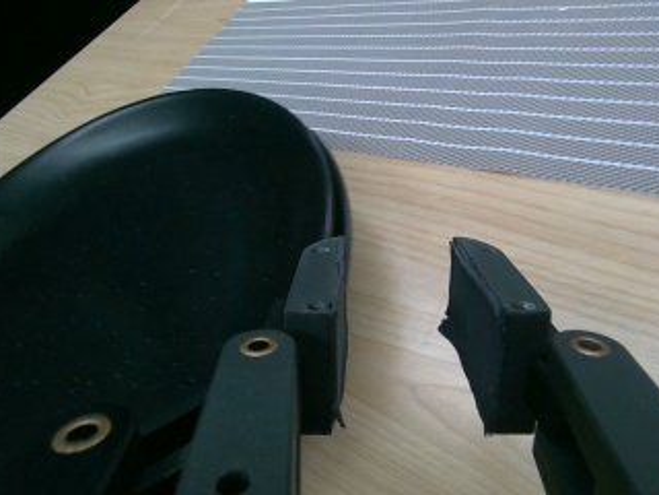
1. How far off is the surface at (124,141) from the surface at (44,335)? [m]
Looks like 0.102 m.
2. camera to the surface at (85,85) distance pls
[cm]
40.6 cm, roughly.
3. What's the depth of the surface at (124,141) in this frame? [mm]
The camera is 240 mm from the surface at (124,141).
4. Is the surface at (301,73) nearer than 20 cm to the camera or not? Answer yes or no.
no
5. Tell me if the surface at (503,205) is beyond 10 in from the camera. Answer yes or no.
no
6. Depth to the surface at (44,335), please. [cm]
It's about 21.0 cm away.
